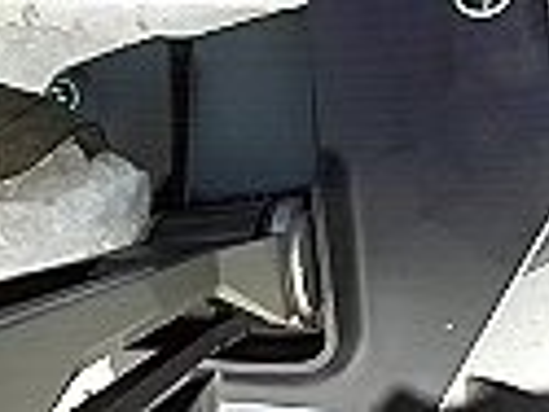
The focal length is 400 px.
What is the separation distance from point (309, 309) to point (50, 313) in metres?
0.248

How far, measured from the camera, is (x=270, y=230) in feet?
1.147

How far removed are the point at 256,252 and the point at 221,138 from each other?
0.233 metres

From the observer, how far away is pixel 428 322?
36.7cm

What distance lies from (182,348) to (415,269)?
23.1 centimetres

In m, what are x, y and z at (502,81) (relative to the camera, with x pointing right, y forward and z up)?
(0.207, 0.353, 0.114)

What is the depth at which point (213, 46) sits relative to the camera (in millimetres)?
515

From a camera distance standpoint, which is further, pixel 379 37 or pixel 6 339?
pixel 379 37

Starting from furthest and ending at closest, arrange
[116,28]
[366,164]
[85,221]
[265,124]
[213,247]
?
1. [116,28]
2. [265,124]
3. [366,164]
4. [85,221]
5. [213,247]

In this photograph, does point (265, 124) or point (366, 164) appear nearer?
point (366, 164)

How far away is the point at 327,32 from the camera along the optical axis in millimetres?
409

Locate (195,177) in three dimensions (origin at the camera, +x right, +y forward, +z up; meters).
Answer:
(-0.101, 0.514, 0.037)

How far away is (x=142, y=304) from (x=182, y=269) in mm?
36

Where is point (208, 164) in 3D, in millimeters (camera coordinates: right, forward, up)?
(-83, 508, 53)

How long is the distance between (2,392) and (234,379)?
0.307 m

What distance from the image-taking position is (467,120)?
364 mm

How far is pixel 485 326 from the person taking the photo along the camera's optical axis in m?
0.351

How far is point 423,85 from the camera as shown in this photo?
37.7cm

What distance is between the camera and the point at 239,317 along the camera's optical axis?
300mm

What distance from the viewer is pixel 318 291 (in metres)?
0.381

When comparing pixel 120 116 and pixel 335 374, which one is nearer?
pixel 335 374

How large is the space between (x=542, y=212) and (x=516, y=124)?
0.082 metres

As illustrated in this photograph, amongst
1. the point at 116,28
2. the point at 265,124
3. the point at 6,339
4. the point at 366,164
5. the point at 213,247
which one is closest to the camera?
the point at 6,339
